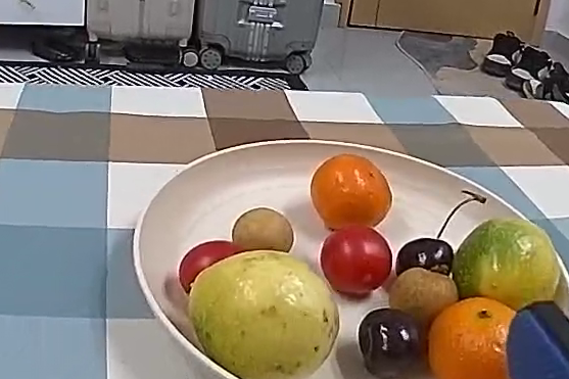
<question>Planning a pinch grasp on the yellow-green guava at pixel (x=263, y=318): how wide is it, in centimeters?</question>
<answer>Approximately 6.1 centimeters.</answer>
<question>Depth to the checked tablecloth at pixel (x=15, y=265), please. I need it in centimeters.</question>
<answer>Approximately 31.7 centimeters.</answer>
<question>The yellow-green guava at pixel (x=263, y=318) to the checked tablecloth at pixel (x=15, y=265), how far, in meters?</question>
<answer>Approximately 0.153 meters.</answer>
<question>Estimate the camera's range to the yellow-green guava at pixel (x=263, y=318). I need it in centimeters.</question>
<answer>Approximately 23.6 centimeters.</answer>
